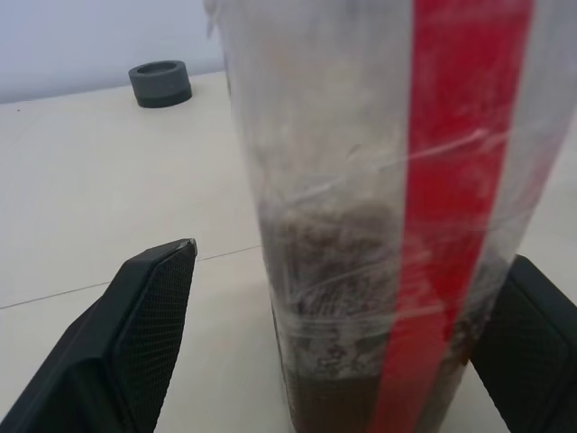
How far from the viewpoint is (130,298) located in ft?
0.212

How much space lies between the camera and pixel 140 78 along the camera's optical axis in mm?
370

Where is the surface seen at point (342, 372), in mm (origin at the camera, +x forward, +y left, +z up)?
(67, -10, -29)

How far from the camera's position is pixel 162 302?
0.074m

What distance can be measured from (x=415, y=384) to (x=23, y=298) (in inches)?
7.38

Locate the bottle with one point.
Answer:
(379, 180)

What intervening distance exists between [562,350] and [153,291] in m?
0.074

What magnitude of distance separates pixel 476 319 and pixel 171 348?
64 mm

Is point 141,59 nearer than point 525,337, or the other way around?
point 525,337

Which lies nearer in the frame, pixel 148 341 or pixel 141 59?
pixel 148 341

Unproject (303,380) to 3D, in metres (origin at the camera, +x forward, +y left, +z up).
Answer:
(0.072, -0.003, -0.033)

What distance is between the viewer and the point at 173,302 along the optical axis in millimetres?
81

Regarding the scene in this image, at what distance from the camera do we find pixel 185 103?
389mm

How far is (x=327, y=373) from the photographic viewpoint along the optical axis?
2.69 inches

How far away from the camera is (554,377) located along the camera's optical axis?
0.060m

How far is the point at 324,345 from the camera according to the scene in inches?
2.55

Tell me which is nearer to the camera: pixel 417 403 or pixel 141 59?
pixel 417 403

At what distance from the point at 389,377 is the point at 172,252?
0.055 metres
